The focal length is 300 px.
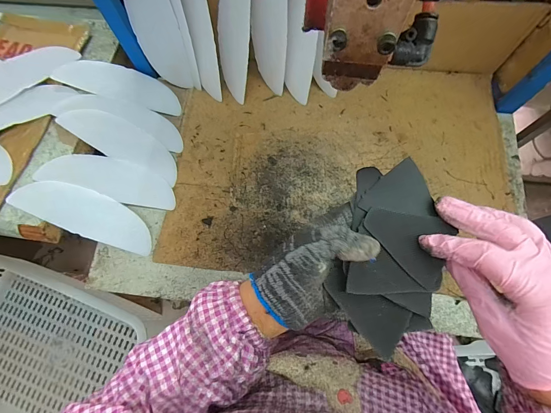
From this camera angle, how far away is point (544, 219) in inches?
36.20

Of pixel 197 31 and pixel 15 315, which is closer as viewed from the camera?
pixel 197 31

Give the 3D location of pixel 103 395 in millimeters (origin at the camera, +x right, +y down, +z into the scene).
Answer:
(-155, 170, 268)

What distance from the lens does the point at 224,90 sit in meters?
0.531

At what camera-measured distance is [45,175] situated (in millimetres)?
448

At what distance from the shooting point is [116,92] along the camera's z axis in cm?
50.2

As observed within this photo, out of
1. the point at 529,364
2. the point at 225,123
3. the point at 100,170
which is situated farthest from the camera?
the point at 225,123

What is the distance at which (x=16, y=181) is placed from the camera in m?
0.442

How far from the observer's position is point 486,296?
22.4 centimetres

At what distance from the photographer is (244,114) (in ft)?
1.715

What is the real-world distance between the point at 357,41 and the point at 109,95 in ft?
1.586

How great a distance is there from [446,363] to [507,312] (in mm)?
277

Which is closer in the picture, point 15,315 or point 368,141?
point 368,141

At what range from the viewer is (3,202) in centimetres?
42.4

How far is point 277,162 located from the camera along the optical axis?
1.584 ft

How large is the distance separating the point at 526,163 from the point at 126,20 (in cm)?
145.3

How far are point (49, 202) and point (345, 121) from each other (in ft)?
1.550

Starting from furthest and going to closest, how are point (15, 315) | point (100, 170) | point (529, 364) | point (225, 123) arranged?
1. point (15, 315)
2. point (225, 123)
3. point (100, 170)
4. point (529, 364)

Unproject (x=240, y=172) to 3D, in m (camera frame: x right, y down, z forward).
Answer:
(-0.057, -0.055, 0.480)

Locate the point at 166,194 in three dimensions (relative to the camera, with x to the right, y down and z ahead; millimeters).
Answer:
(-175, -19, 479)

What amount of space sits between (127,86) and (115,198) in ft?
0.663

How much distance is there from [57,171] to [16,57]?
237 mm

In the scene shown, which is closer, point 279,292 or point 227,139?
point 279,292
